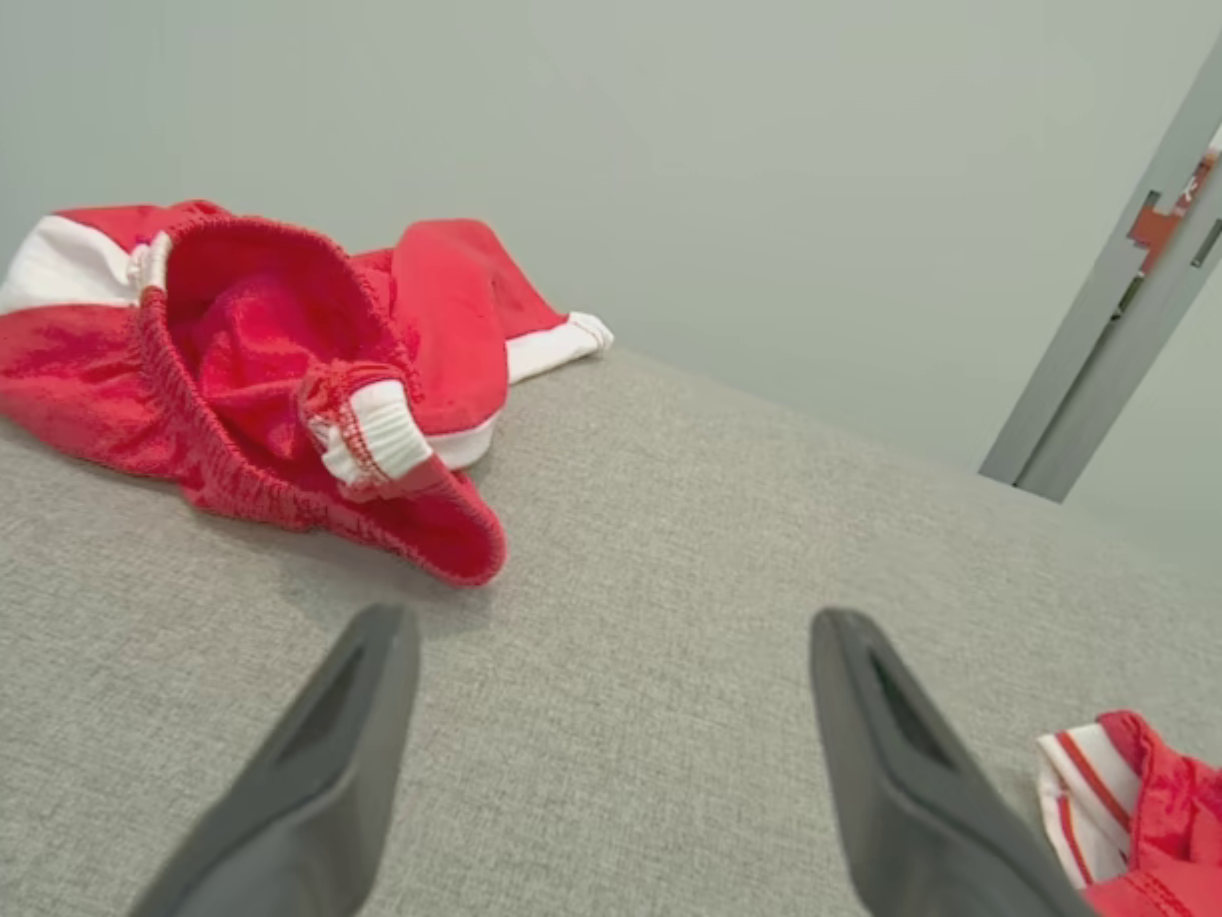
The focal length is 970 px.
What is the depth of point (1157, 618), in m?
0.402
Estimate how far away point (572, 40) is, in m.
0.721
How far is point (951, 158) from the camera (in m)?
0.708
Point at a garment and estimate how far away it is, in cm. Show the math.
Position in the image: (268, 370)
Opposite edges: (10, 267), (498, 412)
Span in the image = √((498 - 10)² + (412 - 267)²) = 509 px
Physical span ≈ 16.2 cm
Depth = focal length · physical span / span in the image = 970 · 16.2 / 509 = 30.9 cm
